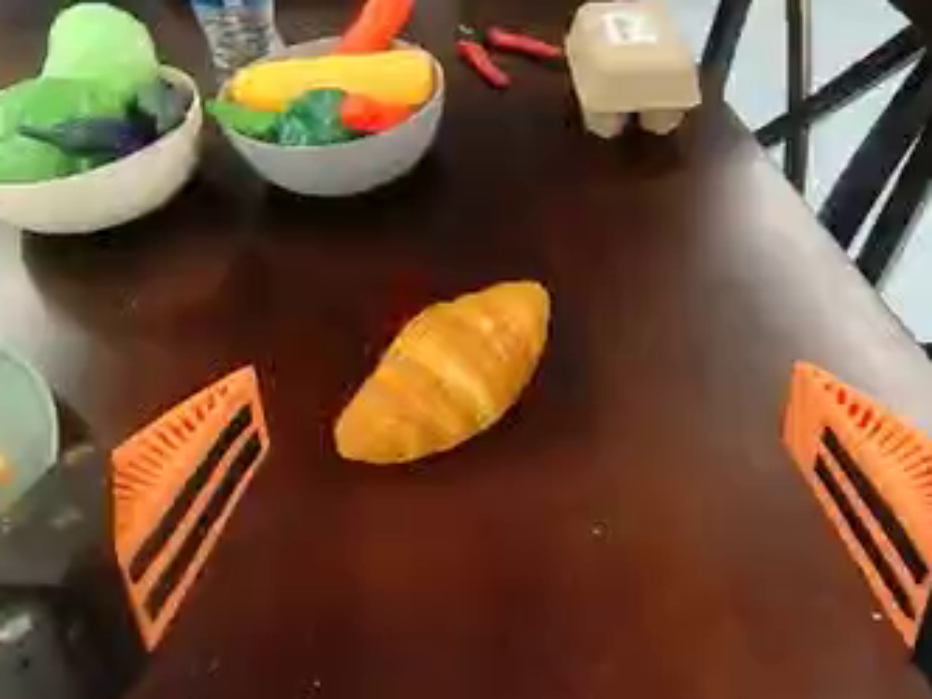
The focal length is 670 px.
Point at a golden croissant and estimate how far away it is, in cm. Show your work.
Position in the image: (458, 363)
Endpoints: (376, 461), (529, 282)
Apparent size = √((529 - 376)² + (461 - 282)²) = 235 px
Actual size ≈ 12.2 cm
Distance = focal length · actual size / apparent size = 670 · 12.2 / 235 = 34.8 cm
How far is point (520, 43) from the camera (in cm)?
65.7
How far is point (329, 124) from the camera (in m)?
0.462
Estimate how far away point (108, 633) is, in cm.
11.4
